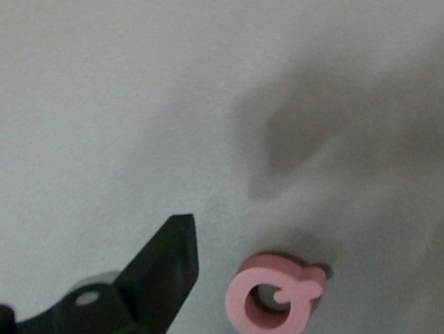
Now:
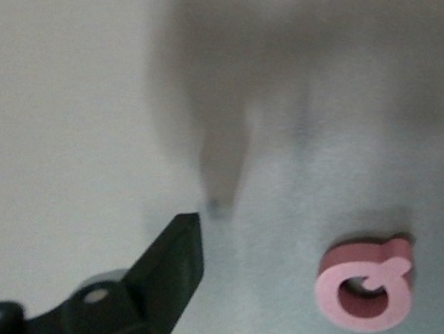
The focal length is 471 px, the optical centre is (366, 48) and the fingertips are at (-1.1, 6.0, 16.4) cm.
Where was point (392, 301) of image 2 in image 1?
[289, 320]
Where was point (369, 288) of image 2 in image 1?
[277, 300]
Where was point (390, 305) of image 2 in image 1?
[286, 322]
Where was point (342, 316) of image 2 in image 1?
[241, 317]
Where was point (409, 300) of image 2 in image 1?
[305, 324]
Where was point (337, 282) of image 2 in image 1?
[254, 283]
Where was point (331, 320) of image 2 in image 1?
[229, 317]
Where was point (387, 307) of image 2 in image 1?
[283, 324]
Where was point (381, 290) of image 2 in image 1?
[286, 306]
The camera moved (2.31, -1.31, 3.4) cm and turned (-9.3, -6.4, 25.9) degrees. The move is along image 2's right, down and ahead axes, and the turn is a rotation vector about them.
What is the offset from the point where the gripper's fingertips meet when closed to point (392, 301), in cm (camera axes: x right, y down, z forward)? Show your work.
In image 1: (289, 320)
Lens distortion: small
With the camera's turn undone = (289, 320) rotated by (9.3, 6.4, -25.9) degrees = (445, 223)
Disparity in y = 223 − 301 = -78 px
Pixels from centre = 223 − 48 = 175 px
Depth = (focal length × move down − pixels from centre × move ahead) / disparity = (471 × (-1.31) − 175 × 3.4) / (-78) = (-617.01 − 595) / (-78) = -1212.01 / (-78) = 15.5 cm
Right of the camera = (x − centre x) × depth / focal length = (392 − 366) × 15.5 / 471 = 0.9 cm
Down from the camera = (y − centre y) × depth / focal length = (301 − 48) × 15.5 / 471 = 8.3 cm
From the fingertips = (right, down, depth) − fingertips = (0.9, 8.3, 15.5) − (-1.1, 6.0, 16.4) = (2.0, 2.3, -0.9) cm
Between the fingers? no
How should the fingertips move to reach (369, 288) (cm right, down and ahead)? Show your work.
In image 1: (277, 300)
Lens distortion: small
With the camera's turn undone = (277, 300) rotated by (9.3, 6.4, -25.9) degrees = (427, 212)
Disparity in y = 212 − 288 = -76 px
Pixels from centre = 212 − 48 = 164 px
Depth = (focal length × move down − pixels from centre × move ahead) / disparity = (471 × (-1.31) − 164 × 3.4) / (-76) = (-617.01 − 557.6) / (-76) = -1174.61 / (-76) = 15.5 cm
Right of the camera = (x − centre x) × depth / focal length = (369 − 366) × 15.5 / 471 = 0.1 cm
Down from the camera = (y − centre y) × depth / focal length = (288 − 48) × 15.5 / 471 = 7.9 cm
From the fingertips = (right, down, depth) − fingertips = (0.1, 7.9, 15.5) − (-1.1, 6.0, 16.4) = (1.2, 1.9, -0.9) cm
Between the fingers? no
